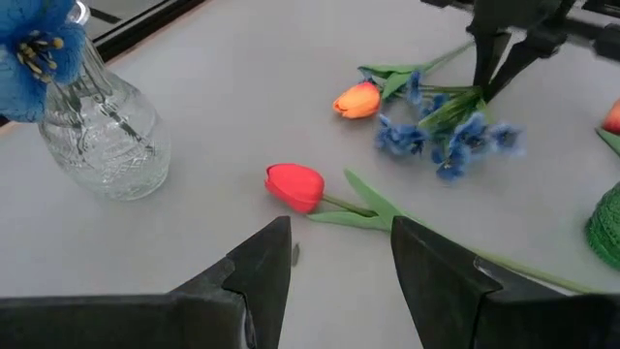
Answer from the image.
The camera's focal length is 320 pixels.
Question: How close are the fingertips to the blue blossoms at (451, 161), distance-wise in cm? No need to be exact.
Answer: 21 centimetres

Question: How far is the red tulip at (294, 186) from the end effector fingertips in cm? No need to be exact.
Answer: 13 centimetres

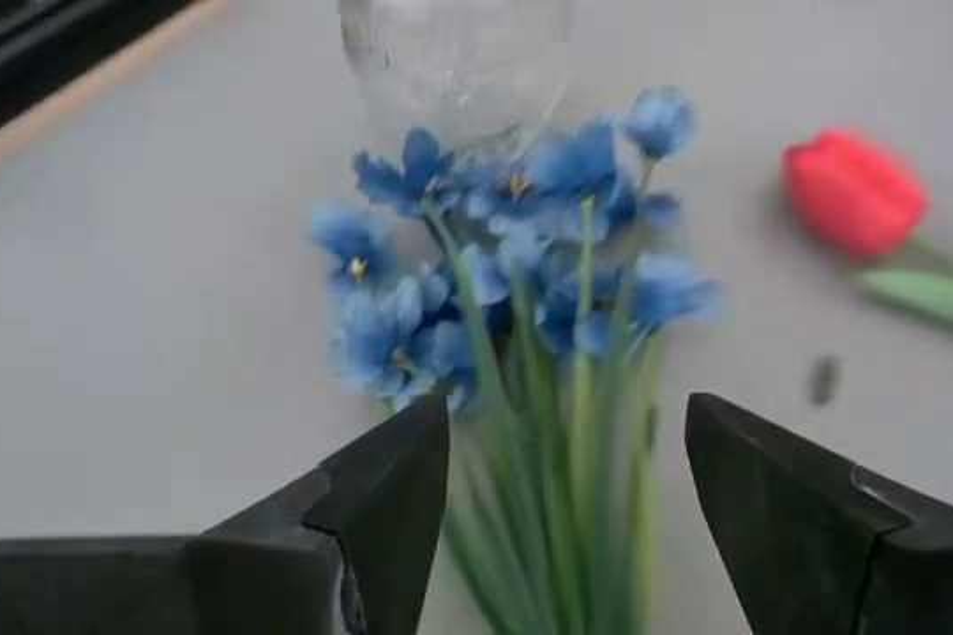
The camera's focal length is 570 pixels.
Question: How close are the fingertips to the green stems at (553, 477), distance-wise in cm? No need to be exact.
Answer: 6 centimetres

Question: How far is the blossoms at (510, 247) from the end effector fingertips in cm? No need to be exact.
Answer: 8 centimetres

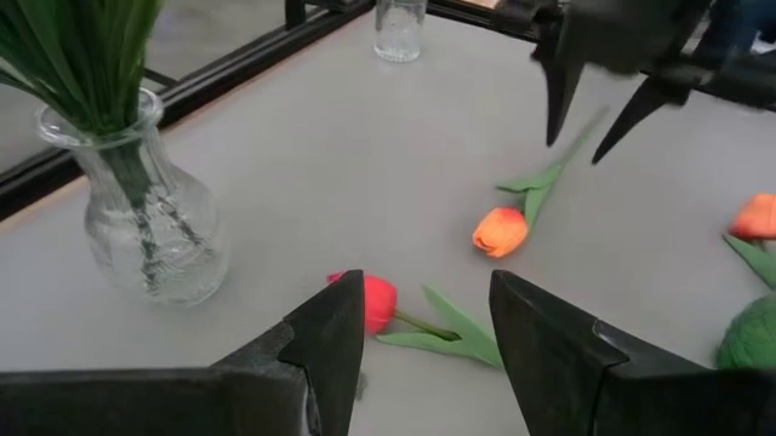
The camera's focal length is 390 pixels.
Question: How close are the fingertips to the pink-red tulip at (376, 302), distance-wise in cm? No need to be exact.
Answer: 14 centimetres

